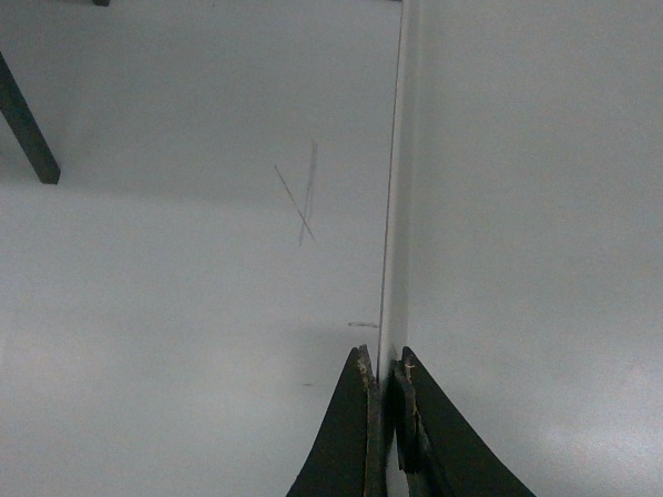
the tray located at (537, 209) observed depth - 12.6 cm
the spot at pixel (462, 124) z-depth - 13.3 cm
the spot at pixel (477, 233) range from camera - 12.2 cm
farther from lens, the spot at pixel (610, 173) or the spot at pixel (557, 477) - The spot at pixel (610, 173)
depth reading for the spot at pixel (480, 475) - 6.4 cm
range to the spot at pixel (400, 142) - 12.6 cm
the spot at pixel (506, 104) z distance from camera - 13.6 cm
